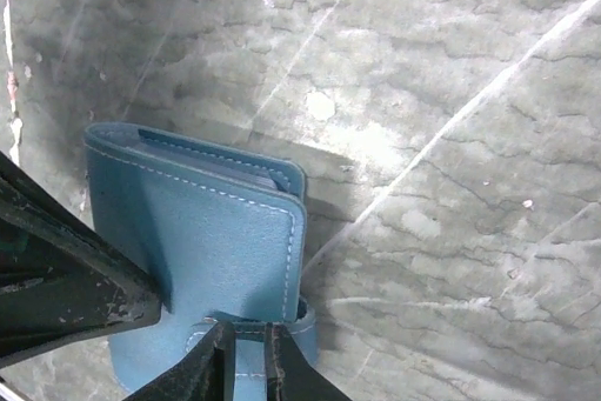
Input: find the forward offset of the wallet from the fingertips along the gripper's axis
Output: About 24 mm.
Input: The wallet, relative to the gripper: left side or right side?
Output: Left.
